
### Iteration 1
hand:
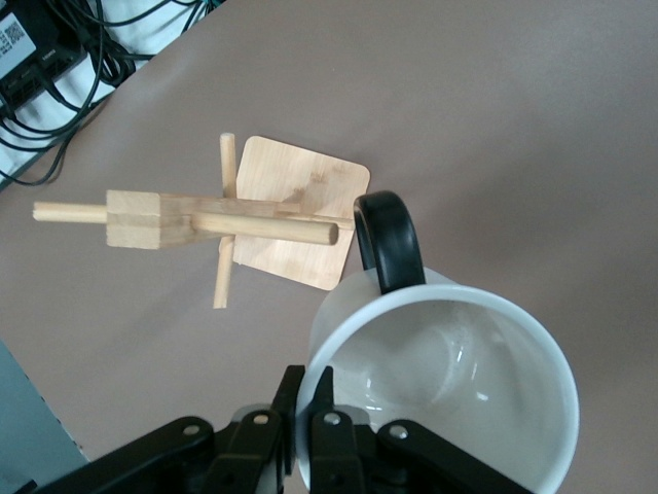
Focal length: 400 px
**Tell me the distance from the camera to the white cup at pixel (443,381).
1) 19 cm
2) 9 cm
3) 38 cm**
1

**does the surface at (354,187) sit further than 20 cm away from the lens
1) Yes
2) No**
1

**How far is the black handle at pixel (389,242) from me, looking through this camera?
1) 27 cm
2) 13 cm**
2


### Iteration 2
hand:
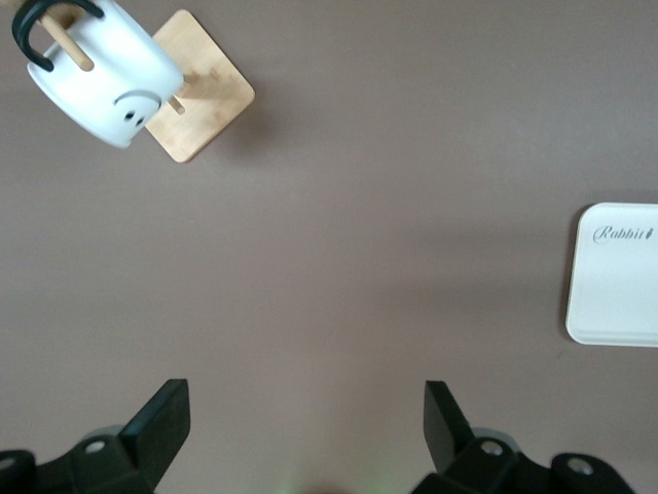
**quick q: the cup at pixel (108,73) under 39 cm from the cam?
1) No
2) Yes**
2

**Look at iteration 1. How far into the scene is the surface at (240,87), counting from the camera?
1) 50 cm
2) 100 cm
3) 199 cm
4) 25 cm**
1


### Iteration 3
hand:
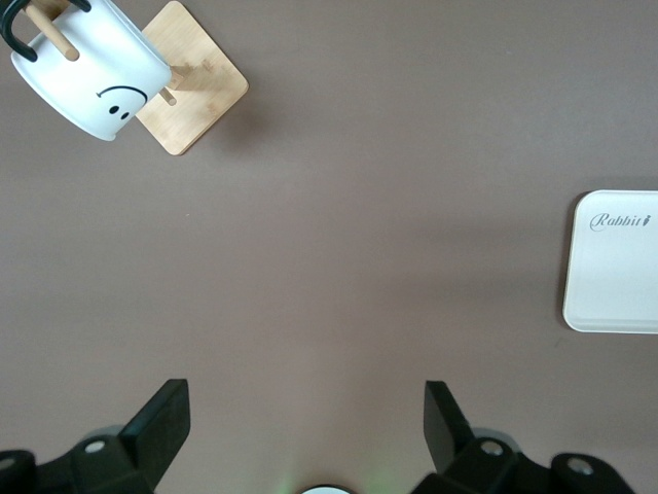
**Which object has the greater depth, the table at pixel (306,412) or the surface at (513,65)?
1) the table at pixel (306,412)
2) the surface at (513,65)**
1

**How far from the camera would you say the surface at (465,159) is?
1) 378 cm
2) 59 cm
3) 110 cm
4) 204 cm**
2

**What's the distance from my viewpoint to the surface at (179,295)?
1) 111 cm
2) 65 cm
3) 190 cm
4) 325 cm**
2

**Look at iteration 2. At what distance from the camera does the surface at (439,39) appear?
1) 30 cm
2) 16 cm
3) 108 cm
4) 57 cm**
4

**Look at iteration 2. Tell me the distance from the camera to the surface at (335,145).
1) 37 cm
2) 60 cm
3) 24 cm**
2

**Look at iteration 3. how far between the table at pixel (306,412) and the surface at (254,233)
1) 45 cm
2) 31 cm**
2

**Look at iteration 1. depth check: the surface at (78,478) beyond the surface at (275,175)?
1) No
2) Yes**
1

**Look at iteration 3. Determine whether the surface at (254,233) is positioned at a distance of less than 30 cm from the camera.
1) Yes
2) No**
2

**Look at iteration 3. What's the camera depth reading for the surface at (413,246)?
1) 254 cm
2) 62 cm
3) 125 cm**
2

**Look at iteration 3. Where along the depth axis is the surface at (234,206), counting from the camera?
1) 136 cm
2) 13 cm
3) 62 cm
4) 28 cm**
3

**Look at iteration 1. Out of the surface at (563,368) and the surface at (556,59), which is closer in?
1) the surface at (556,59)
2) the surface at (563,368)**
2

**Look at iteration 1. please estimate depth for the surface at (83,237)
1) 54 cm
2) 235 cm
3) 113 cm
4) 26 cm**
1

